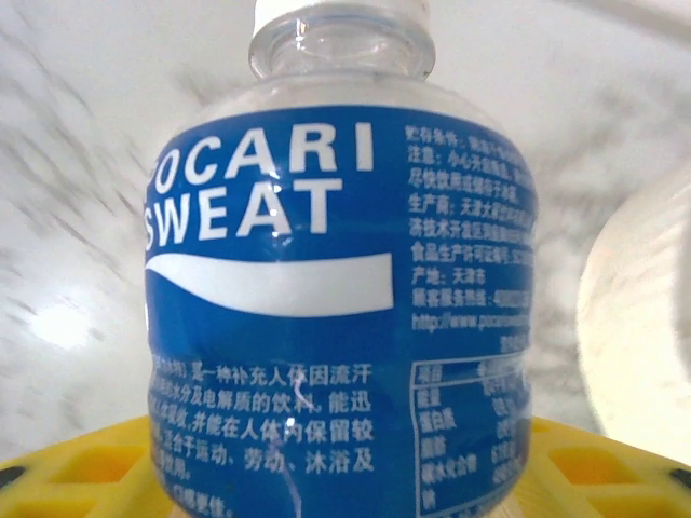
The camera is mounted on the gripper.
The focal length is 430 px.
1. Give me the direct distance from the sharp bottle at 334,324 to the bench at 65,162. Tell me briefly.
Estimated: 238 millimeters.
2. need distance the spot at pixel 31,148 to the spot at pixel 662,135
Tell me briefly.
Estimated: 366 millimeters.
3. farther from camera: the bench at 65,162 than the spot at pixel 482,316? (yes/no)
yes
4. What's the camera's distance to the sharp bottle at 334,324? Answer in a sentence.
It's 53 millimeters away.
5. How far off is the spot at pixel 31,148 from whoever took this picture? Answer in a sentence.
The spot at pixel 31,148 sits about 228 millimeters away.
